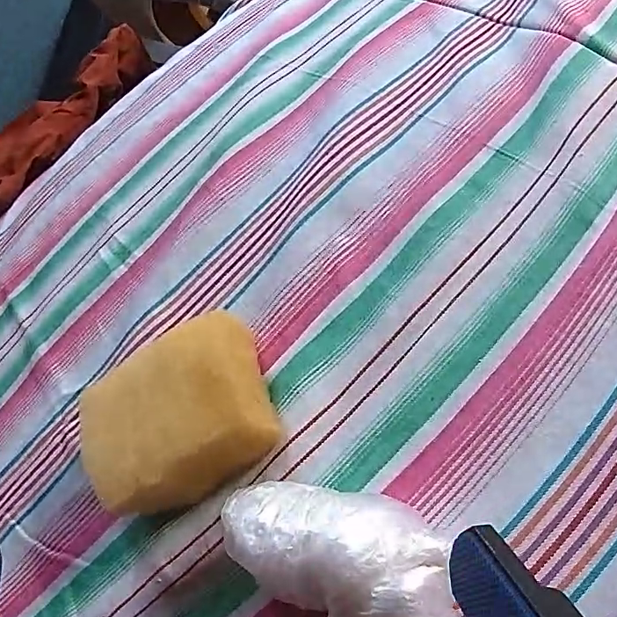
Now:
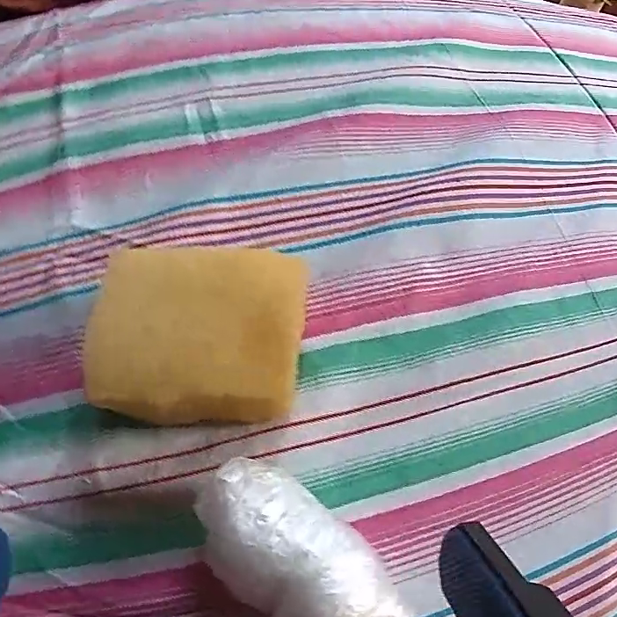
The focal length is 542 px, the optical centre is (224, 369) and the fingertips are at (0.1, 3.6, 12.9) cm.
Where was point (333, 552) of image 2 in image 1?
[335, 522]
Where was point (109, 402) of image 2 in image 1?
[127, 506]
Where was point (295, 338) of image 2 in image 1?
[240, 372]
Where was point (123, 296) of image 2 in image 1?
[97, 423]
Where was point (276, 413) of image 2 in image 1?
[270, 439]
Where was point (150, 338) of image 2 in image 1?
[124, 440]
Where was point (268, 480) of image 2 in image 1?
[259, 494]
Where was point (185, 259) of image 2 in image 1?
[132, 367]
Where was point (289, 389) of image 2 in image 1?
[266, 414]
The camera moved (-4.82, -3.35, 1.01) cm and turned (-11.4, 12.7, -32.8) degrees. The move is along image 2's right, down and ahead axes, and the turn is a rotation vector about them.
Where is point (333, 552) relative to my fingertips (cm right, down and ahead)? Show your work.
Match in image 1: (335, 522)
Lens distortion: small
With the camera's turn undone = (335, 522) rotated by (11.4, -12.7, 32.8) degrees = (151, 416)
Shift in x = 151 - 333 = -182 px
Pixels from centre = 151 - 224 = -73 px
Depth = (focal length × move right - pixels from centre × move ahead) / shift = (542 × (-4.82) - (-73) × 1.01) / (-182) = (-2612.44 - (-73.73)) / (-182) = -2538.71 / (-182) = 13.9 cm
Right of the camera ≈ 3.0 cm
Down from the camera ≈ 5.0 cm
From the fingertips = (right, down, depth) - fingertips = (3.0, 5.0, 13.9) - (0.1, 3.6, 12.9) = (2.9, 1.4, 1.0) cm
If I closed now, would that point be between the fingertips? maybe
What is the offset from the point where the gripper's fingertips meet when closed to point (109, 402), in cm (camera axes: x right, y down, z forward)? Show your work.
Match in image 1: (127, 506)
Lens distortion: small
With the camera's turn undone = (127, 506) rotated by (11.4, -12.7, 32.8) degrees = (-28, 294)
Shift in x = -28 - 109 = -137 px
Pixels from centre = -28 - 224 = -252 px
Depth = (focal length × move right - pixels from centre × move ahead) / shift = (542 × (-4.82) - (-252) × 1.01) / (-137) = (-2612.44 - (-254.52)) / (-137) = -2357.92 / (-137) = 17.2 cm
Right of the camera = (x - centre x) × depth / focal length = (109 - 224) × 17.2 / 542 = -3.6 cm
Down from the camera = (y - centre y) × depth / focal length = (402 - 369) × 17.2 / 542 = 1.0 cm
From the fingertips = (right, down, depth) - fingertips = (-3.6, 1.0, 17.2) - (0.1, 3.6, 12.9) = (-3.7, -2.6, 4.3) cm
If I closed now, would that point be between the fingertips? no
